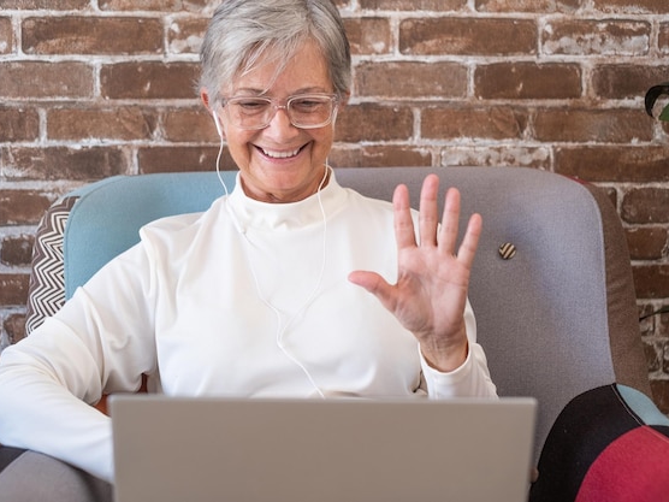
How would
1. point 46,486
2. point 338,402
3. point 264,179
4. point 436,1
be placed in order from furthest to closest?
point 436,1
point 264,179
point 46,486
point 338,402

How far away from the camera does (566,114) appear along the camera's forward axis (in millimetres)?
2031

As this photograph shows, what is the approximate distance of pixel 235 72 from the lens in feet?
4.90

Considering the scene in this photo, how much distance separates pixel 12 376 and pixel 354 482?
641mm

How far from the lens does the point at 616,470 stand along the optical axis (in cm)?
126

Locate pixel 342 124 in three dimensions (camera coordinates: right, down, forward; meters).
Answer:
(0.02, -0.28, 2.01)

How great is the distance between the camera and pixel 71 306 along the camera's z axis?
147 centimetres

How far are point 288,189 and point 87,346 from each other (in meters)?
0.42

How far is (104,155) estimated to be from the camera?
78.0 inches

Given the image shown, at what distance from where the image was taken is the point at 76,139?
197 centimetres

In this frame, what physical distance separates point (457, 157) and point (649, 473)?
1.00m

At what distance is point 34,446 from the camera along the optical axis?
4.08 ft

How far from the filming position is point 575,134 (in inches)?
80.3

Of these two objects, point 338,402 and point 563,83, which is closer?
point 338,402

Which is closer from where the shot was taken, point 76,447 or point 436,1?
point 76,447

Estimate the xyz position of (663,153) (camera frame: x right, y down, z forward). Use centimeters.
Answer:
(76, -22, 206)

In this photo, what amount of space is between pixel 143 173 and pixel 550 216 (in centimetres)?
89

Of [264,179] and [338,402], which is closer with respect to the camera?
[338,402]

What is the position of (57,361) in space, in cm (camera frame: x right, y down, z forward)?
(-43, 17, 138)

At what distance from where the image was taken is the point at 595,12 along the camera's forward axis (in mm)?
2008

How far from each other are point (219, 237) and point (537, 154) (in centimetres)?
84

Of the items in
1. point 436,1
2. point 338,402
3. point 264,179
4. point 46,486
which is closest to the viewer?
point 338,402

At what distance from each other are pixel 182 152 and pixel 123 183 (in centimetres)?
28
